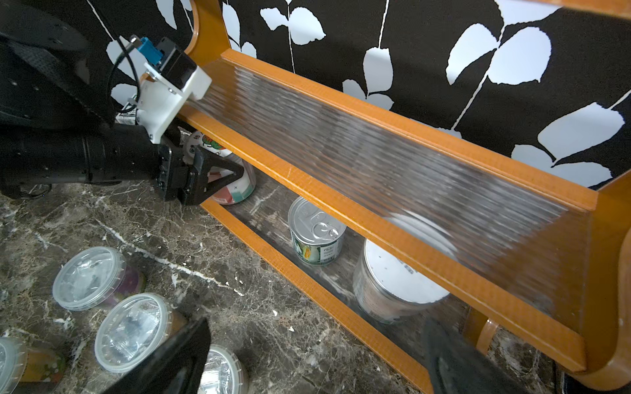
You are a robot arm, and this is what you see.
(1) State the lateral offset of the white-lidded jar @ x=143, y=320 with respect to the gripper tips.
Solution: 7.2 in to the left
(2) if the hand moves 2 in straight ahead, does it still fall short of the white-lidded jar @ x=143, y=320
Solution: yes
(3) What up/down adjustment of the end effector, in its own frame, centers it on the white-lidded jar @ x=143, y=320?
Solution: 4.9 in down
